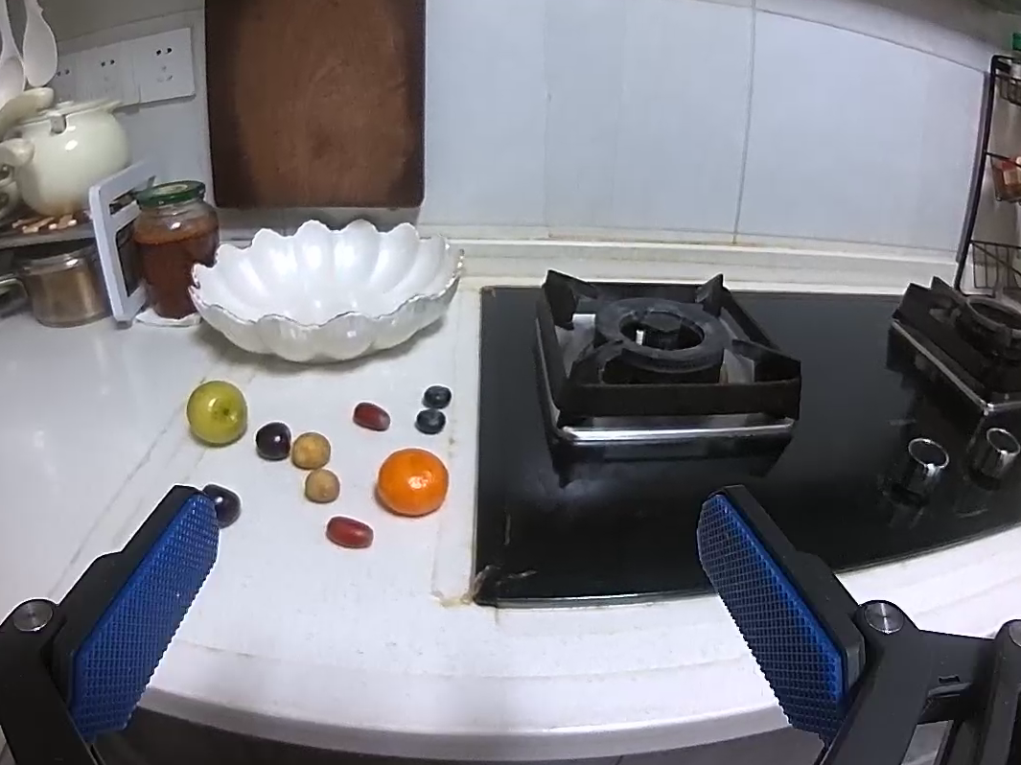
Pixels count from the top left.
The real width of the orange is roughly 0.046 m.
The camera sees the orange at a depth of 0.351 m.
